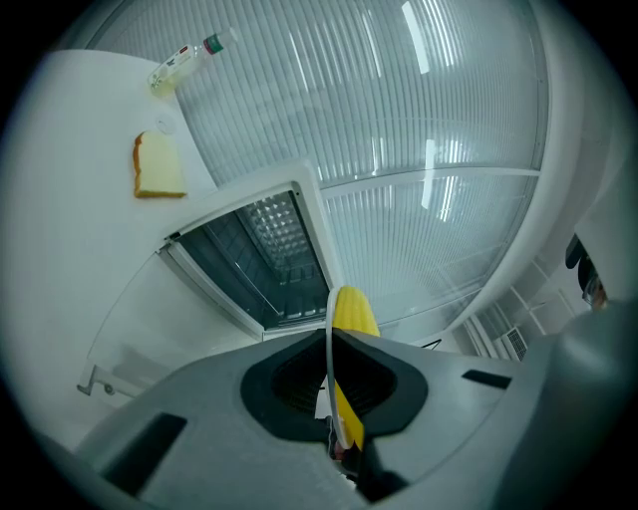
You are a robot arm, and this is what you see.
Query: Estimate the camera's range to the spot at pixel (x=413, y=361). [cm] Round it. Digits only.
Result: 6
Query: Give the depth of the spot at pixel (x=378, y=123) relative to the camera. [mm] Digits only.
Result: 309
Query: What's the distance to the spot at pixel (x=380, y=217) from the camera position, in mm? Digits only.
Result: 510
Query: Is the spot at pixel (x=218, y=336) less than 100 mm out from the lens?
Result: no
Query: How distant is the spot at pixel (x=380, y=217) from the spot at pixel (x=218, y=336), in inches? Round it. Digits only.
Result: 23
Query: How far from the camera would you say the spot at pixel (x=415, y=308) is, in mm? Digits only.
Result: 1025
